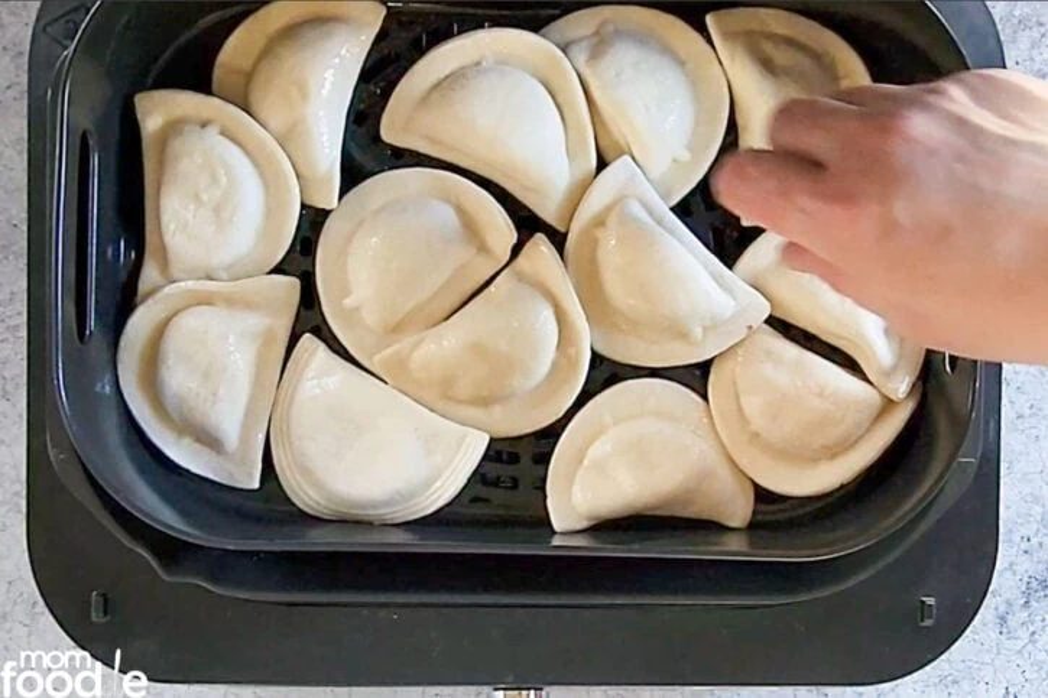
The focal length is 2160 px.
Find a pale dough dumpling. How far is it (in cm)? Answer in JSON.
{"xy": [363, 444], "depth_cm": 73.2}
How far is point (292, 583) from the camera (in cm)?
70.8
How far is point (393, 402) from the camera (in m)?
0.739
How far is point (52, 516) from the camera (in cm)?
72.0
